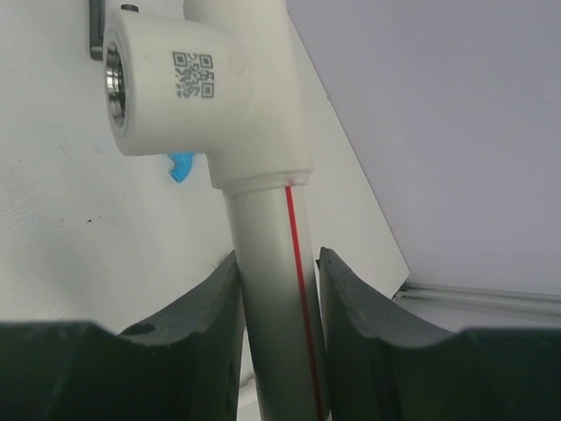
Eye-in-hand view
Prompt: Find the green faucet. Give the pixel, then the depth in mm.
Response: I don't see the green faucet anywhere in the frame.

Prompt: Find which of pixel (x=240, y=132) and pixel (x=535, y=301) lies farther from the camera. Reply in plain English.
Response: It's pixel (x=535, y=301).

